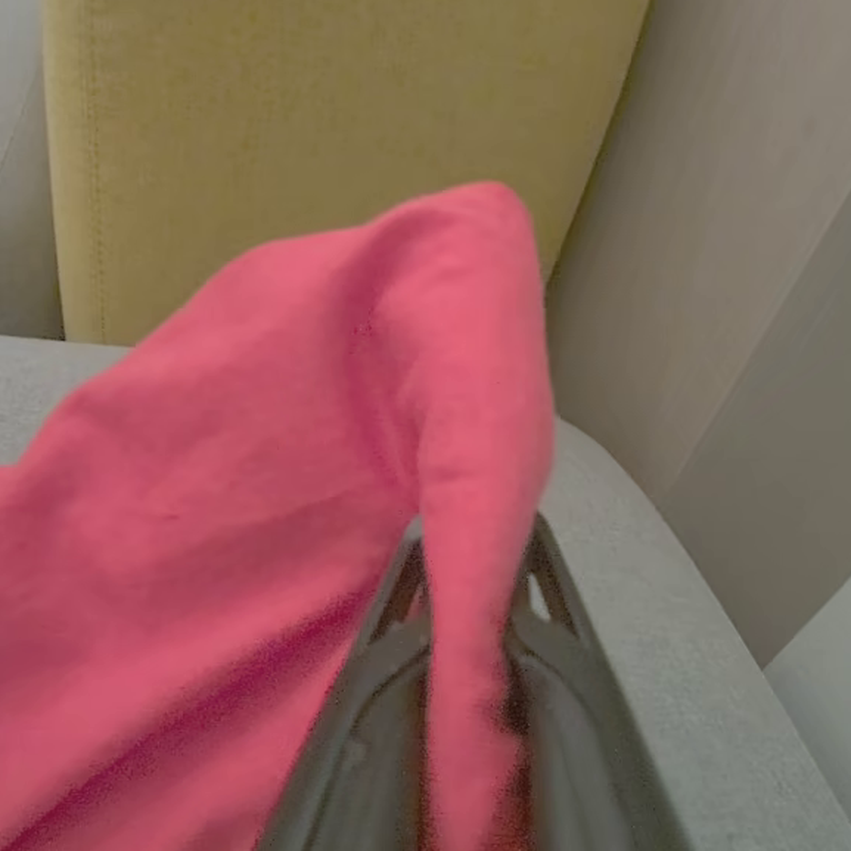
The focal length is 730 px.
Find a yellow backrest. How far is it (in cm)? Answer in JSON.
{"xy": [338, 47], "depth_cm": 34.3}
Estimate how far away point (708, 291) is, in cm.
38.7
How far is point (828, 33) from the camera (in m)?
0.316
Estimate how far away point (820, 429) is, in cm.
40.3
